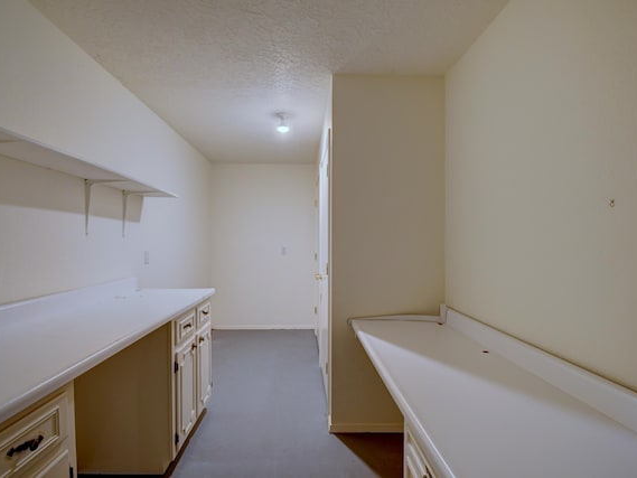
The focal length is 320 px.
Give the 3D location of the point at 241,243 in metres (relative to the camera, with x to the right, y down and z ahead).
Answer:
(-1.11, 0.06, 4.52)

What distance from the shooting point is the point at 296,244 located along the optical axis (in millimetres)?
4543

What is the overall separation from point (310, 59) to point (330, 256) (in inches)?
48.0

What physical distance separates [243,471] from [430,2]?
8.39 ft

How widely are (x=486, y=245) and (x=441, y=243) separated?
0.48 m

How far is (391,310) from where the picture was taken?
211 cm

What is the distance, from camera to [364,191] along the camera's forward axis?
2105mm

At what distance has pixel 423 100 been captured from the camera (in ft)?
7.01

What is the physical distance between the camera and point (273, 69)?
6.60ft

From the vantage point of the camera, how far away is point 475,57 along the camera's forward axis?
1.76 meters

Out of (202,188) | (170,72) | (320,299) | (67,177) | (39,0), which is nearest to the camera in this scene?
(39,0)

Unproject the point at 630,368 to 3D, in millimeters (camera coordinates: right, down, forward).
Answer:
(894, 372, 937)

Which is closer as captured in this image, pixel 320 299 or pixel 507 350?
pixel 507 350

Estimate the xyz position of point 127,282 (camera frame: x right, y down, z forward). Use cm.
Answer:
(-136, 31, 221)

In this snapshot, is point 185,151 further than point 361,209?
Yes

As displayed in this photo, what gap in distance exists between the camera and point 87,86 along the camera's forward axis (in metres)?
1.81

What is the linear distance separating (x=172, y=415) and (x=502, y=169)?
211cm

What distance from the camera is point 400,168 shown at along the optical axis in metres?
2.12

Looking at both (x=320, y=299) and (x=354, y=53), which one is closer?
(x=354, y=53)

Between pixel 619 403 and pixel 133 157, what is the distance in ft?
9.31

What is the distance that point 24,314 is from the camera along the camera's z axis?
4.51 feet

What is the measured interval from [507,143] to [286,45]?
4.12ft

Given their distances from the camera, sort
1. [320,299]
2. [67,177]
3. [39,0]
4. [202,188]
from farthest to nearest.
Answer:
[202,188]
[320,299]
[67,177]
[39,0]
